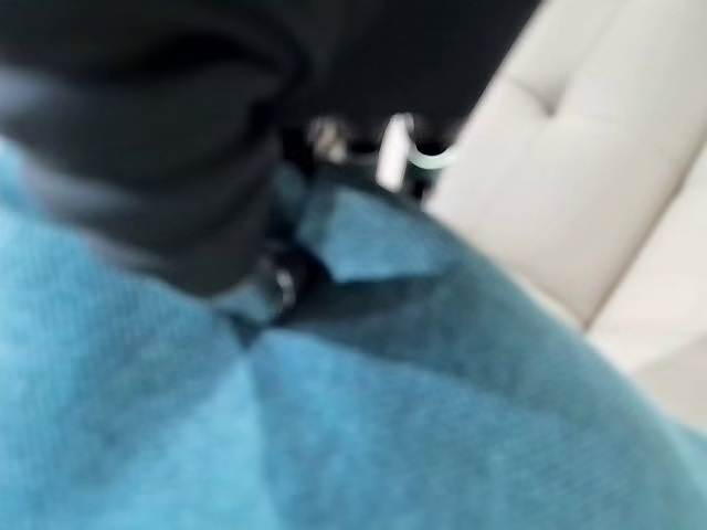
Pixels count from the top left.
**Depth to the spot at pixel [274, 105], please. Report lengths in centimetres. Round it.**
6 centimetres

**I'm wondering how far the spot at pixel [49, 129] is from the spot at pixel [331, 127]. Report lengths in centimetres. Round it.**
9 centimetres

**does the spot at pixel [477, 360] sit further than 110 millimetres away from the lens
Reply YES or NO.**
NO

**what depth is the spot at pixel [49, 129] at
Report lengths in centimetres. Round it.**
4 centimetres

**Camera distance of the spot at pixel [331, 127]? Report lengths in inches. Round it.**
5 inches

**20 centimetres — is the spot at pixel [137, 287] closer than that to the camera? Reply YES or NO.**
YES

